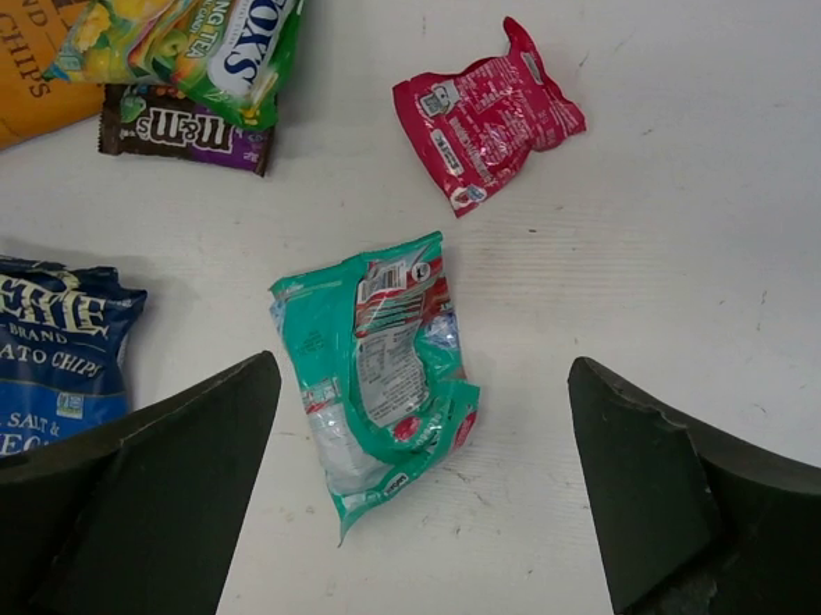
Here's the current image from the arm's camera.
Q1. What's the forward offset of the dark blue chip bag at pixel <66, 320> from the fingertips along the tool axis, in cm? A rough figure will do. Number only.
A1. 14

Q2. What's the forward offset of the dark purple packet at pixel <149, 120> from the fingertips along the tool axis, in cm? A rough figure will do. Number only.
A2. 25

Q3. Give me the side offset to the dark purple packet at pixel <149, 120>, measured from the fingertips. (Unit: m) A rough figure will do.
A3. 0.20 left

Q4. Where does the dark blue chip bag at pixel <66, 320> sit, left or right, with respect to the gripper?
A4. left

